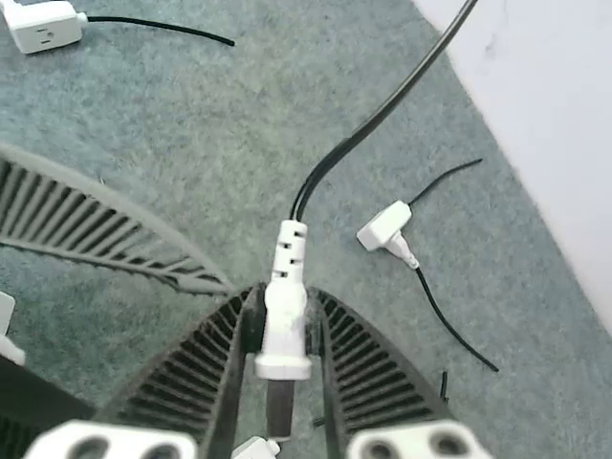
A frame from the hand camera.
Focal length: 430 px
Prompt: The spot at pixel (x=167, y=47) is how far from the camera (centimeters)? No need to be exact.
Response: 39 cm

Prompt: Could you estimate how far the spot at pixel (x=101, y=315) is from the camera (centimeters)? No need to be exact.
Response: 31 cm

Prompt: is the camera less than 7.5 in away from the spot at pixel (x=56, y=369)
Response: no

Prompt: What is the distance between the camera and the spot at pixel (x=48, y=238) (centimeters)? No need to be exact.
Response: 10 cm

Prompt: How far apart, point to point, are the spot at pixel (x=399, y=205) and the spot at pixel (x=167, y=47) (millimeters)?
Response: 254 mm

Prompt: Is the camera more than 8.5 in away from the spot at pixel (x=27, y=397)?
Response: no

